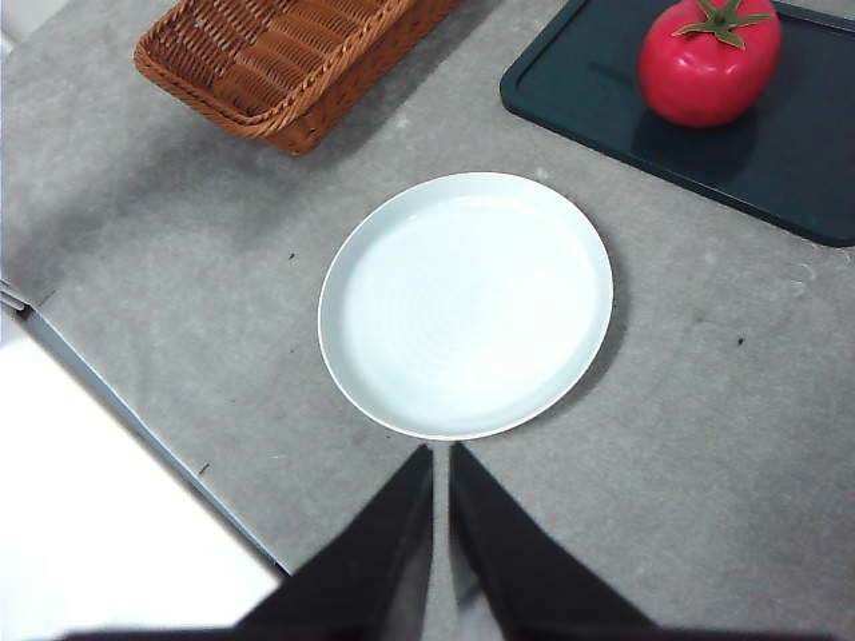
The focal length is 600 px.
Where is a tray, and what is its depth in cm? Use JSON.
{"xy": [802, 148], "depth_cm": 37.2}
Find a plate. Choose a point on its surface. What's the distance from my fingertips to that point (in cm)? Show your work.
Where the fingertips would meet: at (443, 463), depth ≈ 12.3 cm
Plate: at (466, 302), depth ≈ 38.5 cm
Ahead = object depth − fingertip depth = 38.5 − 12.3 = 26.2 cm
Right of the fingertips ≈ 1.7 cm
Down from the fingertips ≈ -4.0 cm
Distance = √(ahead² + right² + down²) = √(26.2² + 1.7² + (-4.0)²) = 26.6 cm
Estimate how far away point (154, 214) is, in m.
0.497
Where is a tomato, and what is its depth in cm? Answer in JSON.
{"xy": [708, 63], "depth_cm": 34.6}
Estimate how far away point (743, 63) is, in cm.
34.3
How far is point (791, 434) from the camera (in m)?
0.310
